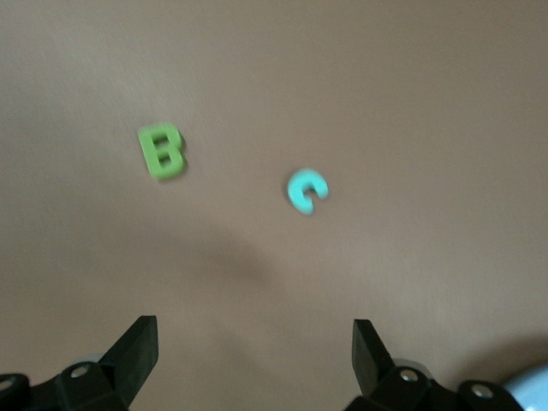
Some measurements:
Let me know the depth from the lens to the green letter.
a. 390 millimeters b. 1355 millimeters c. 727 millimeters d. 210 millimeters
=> d
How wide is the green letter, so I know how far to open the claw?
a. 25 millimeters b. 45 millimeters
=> a
